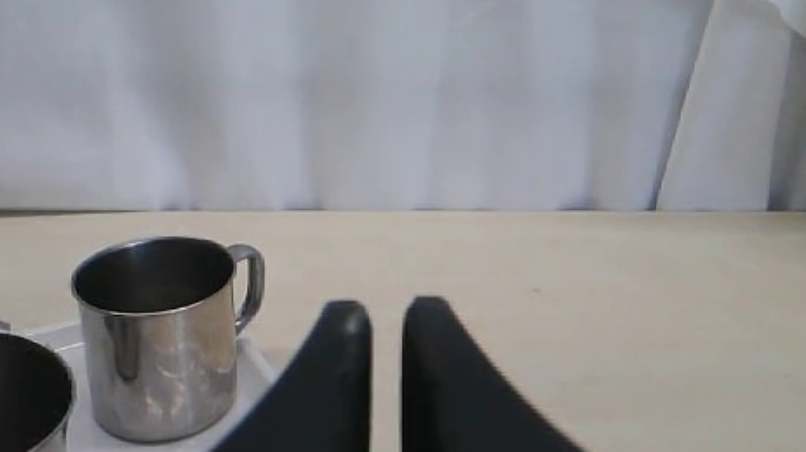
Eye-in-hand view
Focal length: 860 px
<question>Would one of the mugs make it through a 100 millimeters-wide passage?
Options: No | Yes</question>
<answer>Yes</answer>
<question>The mugs are how far from the camera?
Options: 418 millimeters | 95 millimeters | 199 millimeters</question>
<answer>418 millimeters</answer>
